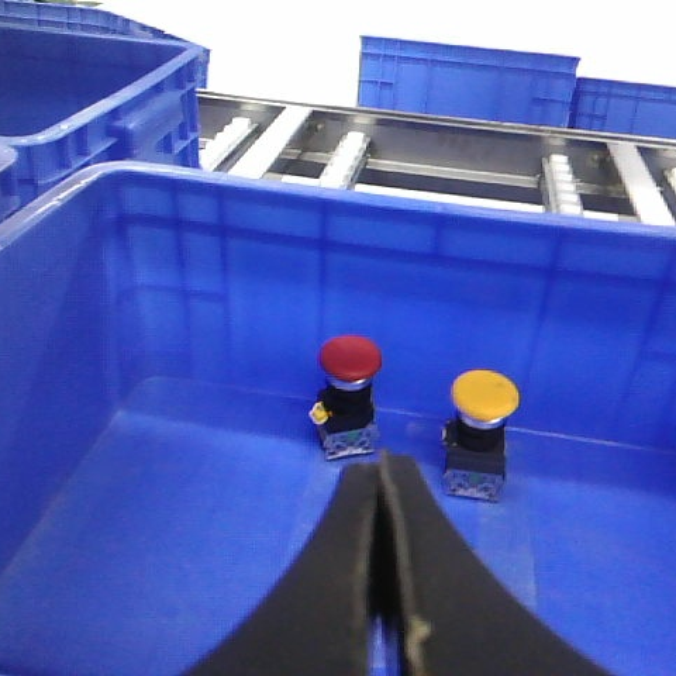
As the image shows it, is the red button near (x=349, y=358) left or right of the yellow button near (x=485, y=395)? Left.
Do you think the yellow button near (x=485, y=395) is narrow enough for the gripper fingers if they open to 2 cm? Nope.
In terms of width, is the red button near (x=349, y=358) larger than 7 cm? Nope.
